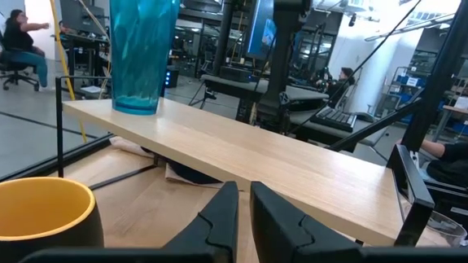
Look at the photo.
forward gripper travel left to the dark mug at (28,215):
3.9in
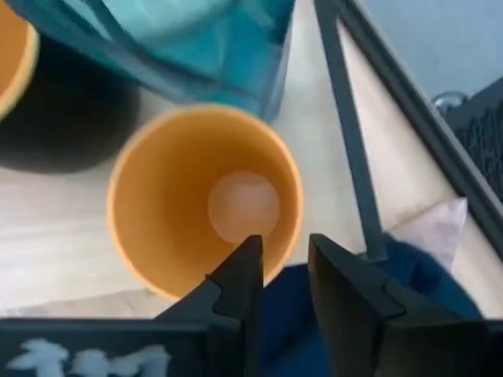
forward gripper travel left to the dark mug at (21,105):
2.1in
